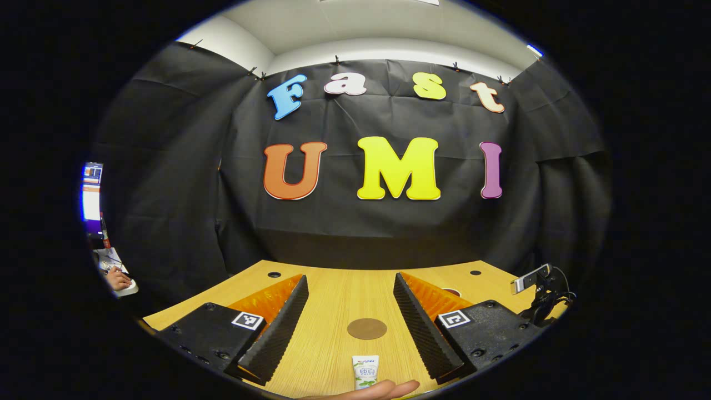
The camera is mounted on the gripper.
At what distance from the camera does pixel (373, 127) appear?
0.692 meters.
From the camera, how far is the coaster at (366, 328)?
0.310 meters.
Would pixel (417, 172) be more than 1 meter from the camera in this shot? Answer yes or no.
No.
